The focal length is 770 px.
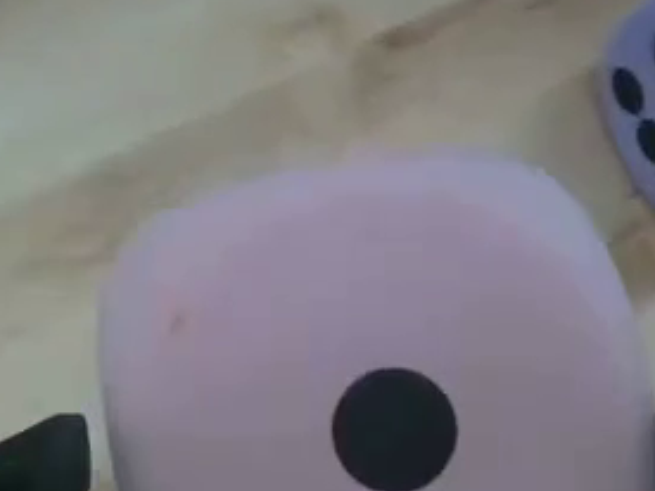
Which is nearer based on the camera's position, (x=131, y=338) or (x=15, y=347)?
(x=131, y=338)

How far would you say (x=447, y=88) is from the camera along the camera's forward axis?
0.284m

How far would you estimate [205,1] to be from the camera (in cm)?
28.2

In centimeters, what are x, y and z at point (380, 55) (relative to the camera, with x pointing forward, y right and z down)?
(28.4, 1.9, -6.8)

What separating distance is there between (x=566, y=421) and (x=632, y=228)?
7.59 inches

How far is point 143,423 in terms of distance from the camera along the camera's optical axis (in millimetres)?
101

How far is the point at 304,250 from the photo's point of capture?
0.344ft

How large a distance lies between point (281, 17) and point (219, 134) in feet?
0.159

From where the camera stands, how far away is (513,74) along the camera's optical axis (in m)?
0.287

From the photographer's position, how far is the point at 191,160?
273 mm

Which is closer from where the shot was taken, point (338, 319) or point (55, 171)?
point (338, 319)

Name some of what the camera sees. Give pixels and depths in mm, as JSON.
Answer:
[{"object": "top pink die", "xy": [378, 421], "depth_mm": 103}]

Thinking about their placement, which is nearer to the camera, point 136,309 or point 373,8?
point 136,309

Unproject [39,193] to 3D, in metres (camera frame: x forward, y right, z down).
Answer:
(0.267, -0.100, -0.018)

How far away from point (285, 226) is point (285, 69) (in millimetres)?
185

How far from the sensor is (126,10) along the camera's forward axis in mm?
279

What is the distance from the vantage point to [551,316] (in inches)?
4.20

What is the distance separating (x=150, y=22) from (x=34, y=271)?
0.098 meters
